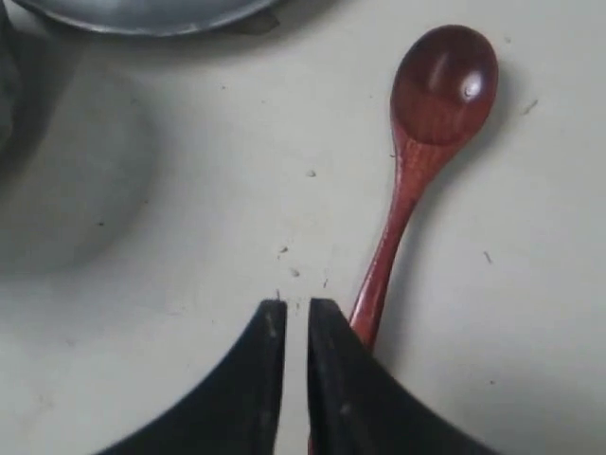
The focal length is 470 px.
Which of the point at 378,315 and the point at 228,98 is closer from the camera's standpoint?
the point at 378,315

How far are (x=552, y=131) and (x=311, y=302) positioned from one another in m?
0.123

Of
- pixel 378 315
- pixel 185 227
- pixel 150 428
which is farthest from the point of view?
pixel 185 227

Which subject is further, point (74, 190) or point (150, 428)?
point (74, 190)

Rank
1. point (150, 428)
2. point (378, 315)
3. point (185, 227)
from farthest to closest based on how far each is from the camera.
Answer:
point (185, 227)
point (378, 315)
point (150, 428)

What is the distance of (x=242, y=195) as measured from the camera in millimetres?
196

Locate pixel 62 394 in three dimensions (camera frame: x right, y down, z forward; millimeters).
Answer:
(-94, 73, 185)

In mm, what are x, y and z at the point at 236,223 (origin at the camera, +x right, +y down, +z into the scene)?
(-27, 6, 194)

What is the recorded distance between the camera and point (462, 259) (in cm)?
18.7

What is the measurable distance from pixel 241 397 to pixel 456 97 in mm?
152

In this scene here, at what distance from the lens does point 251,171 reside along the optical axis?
19.8 cm

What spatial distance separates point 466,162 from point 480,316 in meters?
0.062

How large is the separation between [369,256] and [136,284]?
0.313 feet

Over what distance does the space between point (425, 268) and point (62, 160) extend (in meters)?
0.160

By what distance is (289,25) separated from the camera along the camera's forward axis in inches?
8.25

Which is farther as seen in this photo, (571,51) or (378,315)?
(571,51)

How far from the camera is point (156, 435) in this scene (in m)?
0.062

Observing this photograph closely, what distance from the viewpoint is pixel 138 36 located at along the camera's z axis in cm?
19.5

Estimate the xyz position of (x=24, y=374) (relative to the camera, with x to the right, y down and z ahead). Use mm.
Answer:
(-110, 66, 187)

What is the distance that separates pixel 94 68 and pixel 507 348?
0.209 metres

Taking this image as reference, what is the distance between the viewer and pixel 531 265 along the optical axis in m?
0.186

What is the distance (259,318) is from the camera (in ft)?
0.338

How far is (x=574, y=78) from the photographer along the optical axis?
0.200 metres
